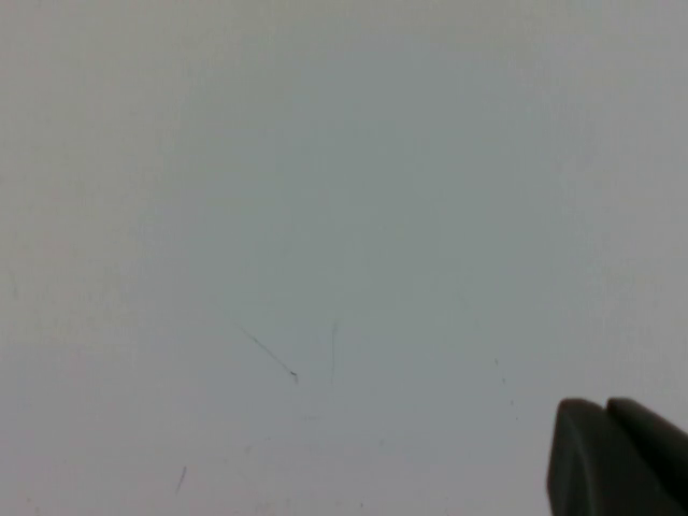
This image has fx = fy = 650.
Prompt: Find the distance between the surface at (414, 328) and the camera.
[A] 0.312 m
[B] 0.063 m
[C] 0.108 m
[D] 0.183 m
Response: [A] 0.312 m

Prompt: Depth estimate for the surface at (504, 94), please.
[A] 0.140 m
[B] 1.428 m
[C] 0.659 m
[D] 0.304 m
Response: [D] 0.304 m

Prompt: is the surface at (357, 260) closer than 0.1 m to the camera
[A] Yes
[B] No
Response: [B] No

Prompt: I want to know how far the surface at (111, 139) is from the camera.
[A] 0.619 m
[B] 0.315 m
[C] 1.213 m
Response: [B] 0.315 m

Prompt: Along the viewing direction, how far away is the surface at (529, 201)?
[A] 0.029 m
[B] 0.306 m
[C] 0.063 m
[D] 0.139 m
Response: [B] 0.306 m

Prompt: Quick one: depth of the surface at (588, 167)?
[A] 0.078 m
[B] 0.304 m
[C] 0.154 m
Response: [B] 0.304 m

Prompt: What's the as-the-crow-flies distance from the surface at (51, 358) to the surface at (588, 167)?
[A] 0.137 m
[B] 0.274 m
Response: [B] 0.274 m

